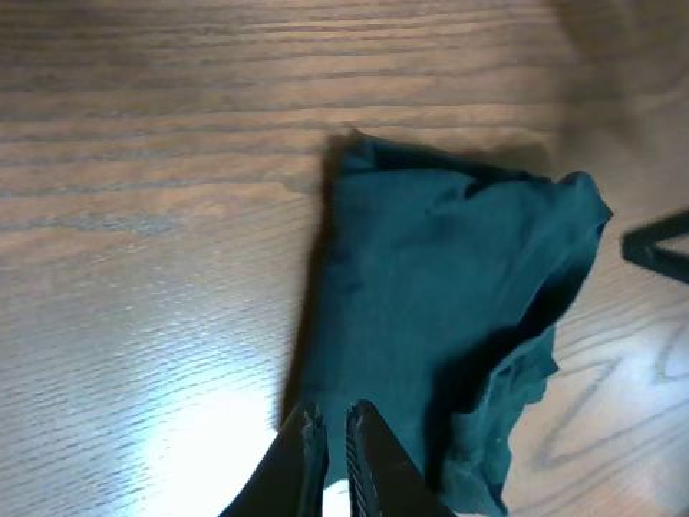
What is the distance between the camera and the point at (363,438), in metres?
About 0.075 metres from the camera.

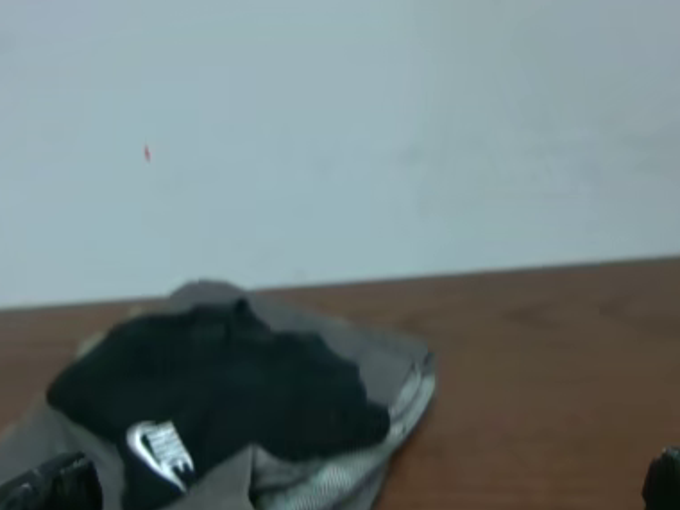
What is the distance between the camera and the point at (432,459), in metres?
About 0.418 metres from the camera.

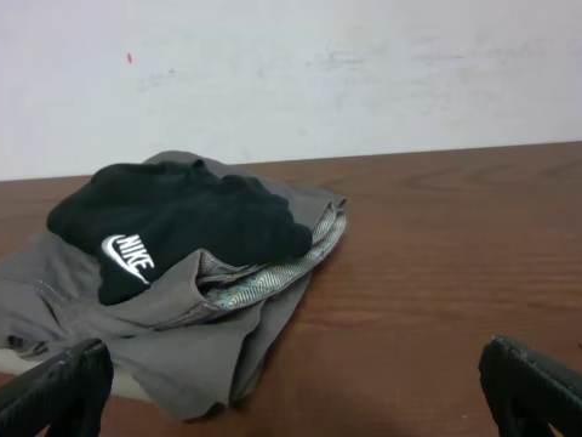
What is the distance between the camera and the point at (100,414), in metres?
About 0.092 metres from the camera.

